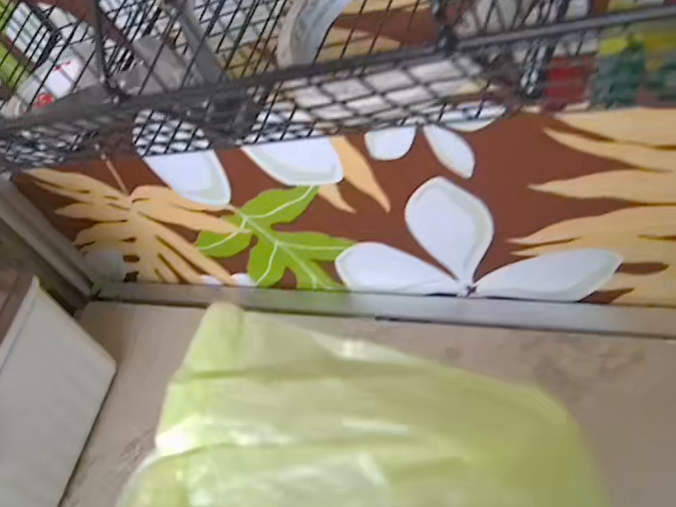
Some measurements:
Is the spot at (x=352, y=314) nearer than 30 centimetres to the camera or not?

No.

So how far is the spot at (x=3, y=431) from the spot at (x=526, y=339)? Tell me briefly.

Around 41.4 centimetres.

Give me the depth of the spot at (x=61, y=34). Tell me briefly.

Approximately 48.3 centimetres.

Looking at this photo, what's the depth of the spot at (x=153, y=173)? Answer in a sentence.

I'd say 58.7 centimetres.

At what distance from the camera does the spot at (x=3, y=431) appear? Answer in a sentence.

I'd estimate 51.5 centimetres.

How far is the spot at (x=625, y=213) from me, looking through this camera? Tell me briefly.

Roughly 43.8 centimetres.

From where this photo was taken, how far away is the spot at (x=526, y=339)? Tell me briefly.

48.8 centimetres from the camera.

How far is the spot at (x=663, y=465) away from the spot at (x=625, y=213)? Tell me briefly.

Estimated: 14.2 centimetres.

